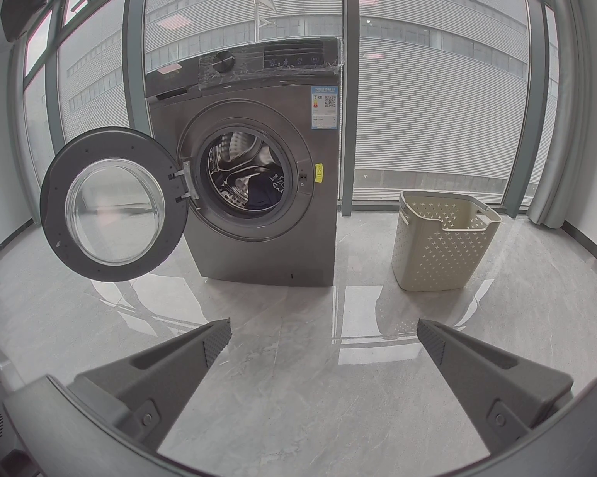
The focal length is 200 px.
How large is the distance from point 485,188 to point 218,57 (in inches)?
74.03

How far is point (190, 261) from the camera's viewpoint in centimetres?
99.3

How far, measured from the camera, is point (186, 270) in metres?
0.940

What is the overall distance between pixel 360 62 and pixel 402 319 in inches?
50.21

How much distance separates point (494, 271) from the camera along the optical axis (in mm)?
734

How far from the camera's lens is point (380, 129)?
1037 millimetres

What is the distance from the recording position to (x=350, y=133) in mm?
996

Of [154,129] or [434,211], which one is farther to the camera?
[434,211]

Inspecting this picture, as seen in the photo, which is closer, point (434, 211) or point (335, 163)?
point (335, 163)

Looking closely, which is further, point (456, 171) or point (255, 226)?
point (456, 171)

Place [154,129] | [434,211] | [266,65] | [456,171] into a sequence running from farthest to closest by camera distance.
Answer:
1. [456,171]
2. [434,211]
3. [154,129]
4. [266,65]

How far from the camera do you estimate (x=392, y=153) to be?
1.117m

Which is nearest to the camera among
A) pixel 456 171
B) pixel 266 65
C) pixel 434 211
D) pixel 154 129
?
pixel 266 65

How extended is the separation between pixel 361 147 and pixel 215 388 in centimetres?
133.7

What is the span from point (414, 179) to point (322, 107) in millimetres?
1078

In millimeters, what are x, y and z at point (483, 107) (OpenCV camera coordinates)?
(1231, -863, 823)

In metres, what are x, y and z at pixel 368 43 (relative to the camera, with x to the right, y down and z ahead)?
(0.357, -1.058, 0.741)

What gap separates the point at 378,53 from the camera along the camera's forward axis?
0.774 metres

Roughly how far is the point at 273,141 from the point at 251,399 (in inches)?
28.31

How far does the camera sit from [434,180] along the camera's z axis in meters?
1.194

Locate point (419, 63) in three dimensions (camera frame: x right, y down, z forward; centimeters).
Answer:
(67.9, -100.2, 76.1)

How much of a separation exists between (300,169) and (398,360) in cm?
65.4

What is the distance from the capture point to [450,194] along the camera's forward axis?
2.316 feet
